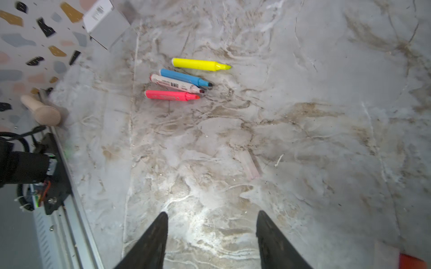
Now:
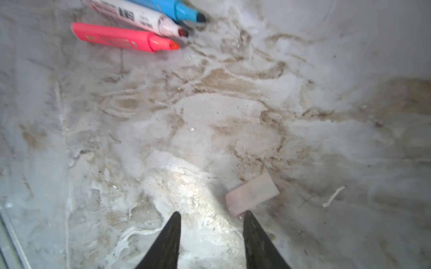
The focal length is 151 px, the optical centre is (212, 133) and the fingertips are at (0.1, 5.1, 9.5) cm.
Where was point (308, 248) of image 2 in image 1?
[270, 190]
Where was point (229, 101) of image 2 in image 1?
[225, 120]
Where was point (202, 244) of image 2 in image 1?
[213, 200]
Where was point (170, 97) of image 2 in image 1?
[195, 121]
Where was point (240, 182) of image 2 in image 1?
[233, 160]
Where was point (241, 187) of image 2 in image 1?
[233, 163]
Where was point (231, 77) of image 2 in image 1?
[225, 109]
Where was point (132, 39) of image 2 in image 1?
[177, 95]
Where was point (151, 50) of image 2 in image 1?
[186, 99]
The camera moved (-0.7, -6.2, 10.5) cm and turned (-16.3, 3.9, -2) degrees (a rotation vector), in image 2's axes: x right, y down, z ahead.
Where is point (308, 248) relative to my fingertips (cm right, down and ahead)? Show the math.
In image 1: (270, 190)
Lens distortion: small
Without the rotation = (270, 190) rotated by (16.3, -3.9, 2) degrees = (254, 145)
Shift in y = 145 - 248 = -103 px
Pixels from centre = 145 - 133 = 12 px
Depth = (focal length · move down - pixels from centre · move ahead) / shift = (151 · (-6.2) - 12 · 10.5) / (-103) = (-936.2 - 126) / (-103) = -1062.2 / (-103) = 10.3 cm
Right of the camera ≈ 6.6 cm
Down from the camera ≈ 7.3 cm
From the fingertips = (right, down, depth) - fingertips = (6.6, 7.3, 10.3) - (0.1, 5.1, 9.5) = (6.5, 2.2, 0.8) cm
Would the fingertips close on that exact spot? no
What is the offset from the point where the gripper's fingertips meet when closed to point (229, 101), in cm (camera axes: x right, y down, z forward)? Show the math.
In image 1: (225, 120)
Lens distortion: small
Without the rotation = (225, 120) rotated by (16.3, -3.9, 2) degrees = (216, 75)
Shift in y = 75 - 101 = -26 px
Pixels from centre = 75 - 133 = -58 px
Depth = (focal length · move down - pixels from centre · move ahead) / shift = (151 · (-6.2) - (-58) · 10.5) / (-26) = (-936.2 - (-609)) / (-26) = -327.2 / (-26) = 12.6 cm
Right of the camera ≈ 1.5 cm
Down from the camera ≈ -2.5 cm
From the fingertips = (right, down, depth) - fingertips = (1.5, -2.5, 12.6) - (0.1, 5.1, 9.5) = (1.4, -7.6, 3.1) cm
Would the fingertips close on that exact spot? no
